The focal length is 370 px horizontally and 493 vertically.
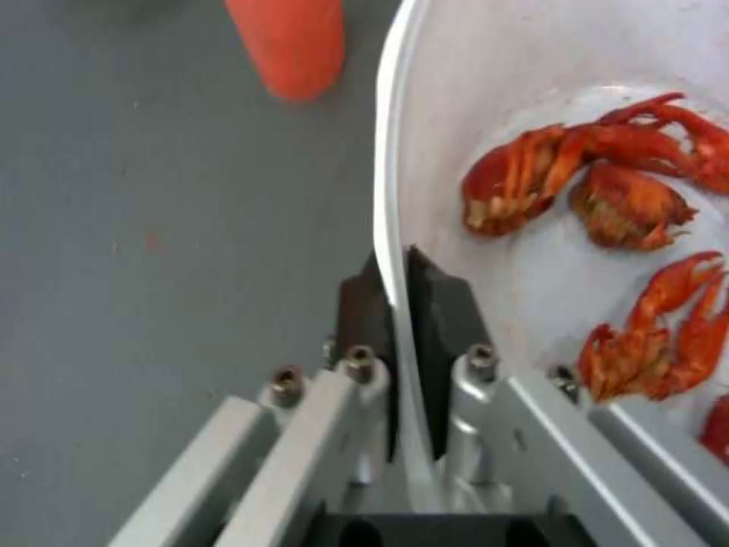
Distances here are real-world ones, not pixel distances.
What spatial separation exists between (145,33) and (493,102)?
8.99 inches

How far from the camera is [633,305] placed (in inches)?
6.61

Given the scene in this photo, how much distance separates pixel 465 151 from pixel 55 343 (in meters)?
0.230

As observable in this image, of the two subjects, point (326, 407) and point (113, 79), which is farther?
point (113, 79)

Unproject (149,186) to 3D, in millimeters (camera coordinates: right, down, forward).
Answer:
(-128, -39, 216)

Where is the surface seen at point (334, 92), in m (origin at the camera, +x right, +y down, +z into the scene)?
(-0.019, -0.080, 0.217)

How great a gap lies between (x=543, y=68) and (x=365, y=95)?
9.4 centimetres

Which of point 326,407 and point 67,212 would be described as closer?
point 326,407

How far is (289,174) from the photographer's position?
207 mm

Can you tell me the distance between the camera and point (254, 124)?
0.218 m

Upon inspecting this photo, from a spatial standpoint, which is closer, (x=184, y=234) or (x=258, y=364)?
(x=258, y=364)

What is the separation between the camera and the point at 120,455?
0.180 meters

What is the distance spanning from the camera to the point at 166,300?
19.7cm

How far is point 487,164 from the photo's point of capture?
0.175 m

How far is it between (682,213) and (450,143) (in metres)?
0.109

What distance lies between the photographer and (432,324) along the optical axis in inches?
3.96

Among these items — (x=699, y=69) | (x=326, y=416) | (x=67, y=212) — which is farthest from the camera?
(x=67, y=212)

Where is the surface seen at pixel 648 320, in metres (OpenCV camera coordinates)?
(0.122, 0.015, 0.157)

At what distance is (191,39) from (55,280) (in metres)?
0.137

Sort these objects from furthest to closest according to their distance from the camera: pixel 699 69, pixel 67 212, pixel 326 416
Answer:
pixel 67 212, pixel 699 69, pixel 326 416

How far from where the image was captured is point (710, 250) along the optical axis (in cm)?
16.7

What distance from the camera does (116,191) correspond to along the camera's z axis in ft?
0.716

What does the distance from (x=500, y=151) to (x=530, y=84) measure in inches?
1.07
